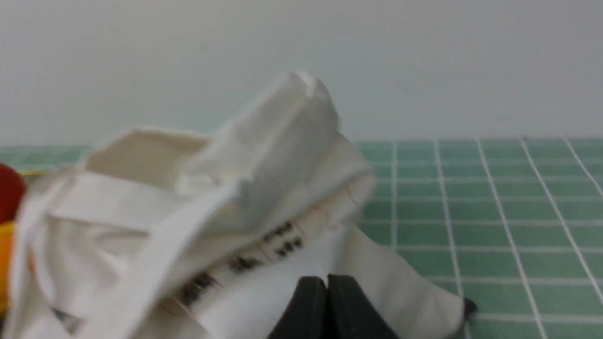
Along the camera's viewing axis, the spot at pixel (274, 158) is 270 millimetres out.
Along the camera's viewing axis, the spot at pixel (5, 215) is 414 millimetres out.
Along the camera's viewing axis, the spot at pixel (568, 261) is 402 millimetres out.
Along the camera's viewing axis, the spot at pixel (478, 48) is 526 millimetres out.
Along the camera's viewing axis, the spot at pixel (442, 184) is 536 millimetres out.
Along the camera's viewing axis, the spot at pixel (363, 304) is 98 millimetres out.
